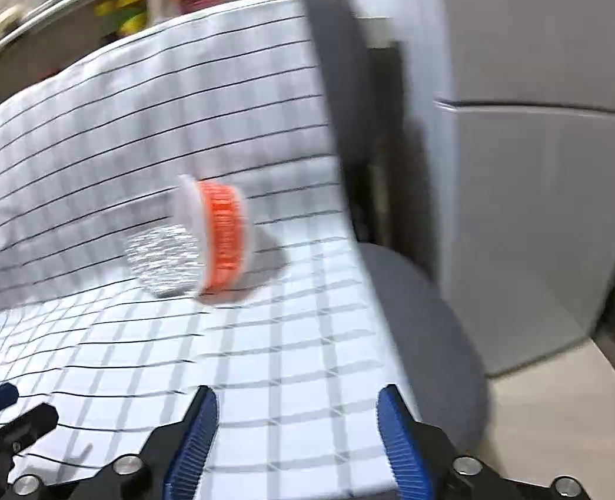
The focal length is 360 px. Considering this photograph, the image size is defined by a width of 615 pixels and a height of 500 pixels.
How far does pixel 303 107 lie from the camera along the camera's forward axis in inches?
17.15

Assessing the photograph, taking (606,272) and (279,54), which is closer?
(279,54)

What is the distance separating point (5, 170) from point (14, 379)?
31.7 centimetres

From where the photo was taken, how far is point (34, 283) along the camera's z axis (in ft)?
1.58

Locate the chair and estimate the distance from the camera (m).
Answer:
(439,351), 0.276 m

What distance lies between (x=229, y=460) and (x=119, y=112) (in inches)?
17.45

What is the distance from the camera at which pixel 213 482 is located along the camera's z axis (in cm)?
20.5

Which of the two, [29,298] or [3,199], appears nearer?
[3,199]

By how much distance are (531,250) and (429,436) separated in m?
0.60

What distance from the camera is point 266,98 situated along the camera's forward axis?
43.4cm

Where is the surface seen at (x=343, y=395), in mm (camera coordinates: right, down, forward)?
(28, 108, 256)

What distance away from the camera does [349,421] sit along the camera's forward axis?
9.22 inches

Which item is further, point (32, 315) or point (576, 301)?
point (576, 301)

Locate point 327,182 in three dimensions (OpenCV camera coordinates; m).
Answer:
(0.026, -0.088, 0.468)

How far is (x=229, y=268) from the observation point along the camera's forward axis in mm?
396

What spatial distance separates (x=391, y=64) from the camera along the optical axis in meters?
0.54

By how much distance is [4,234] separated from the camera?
430mm

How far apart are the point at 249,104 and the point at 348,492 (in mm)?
429
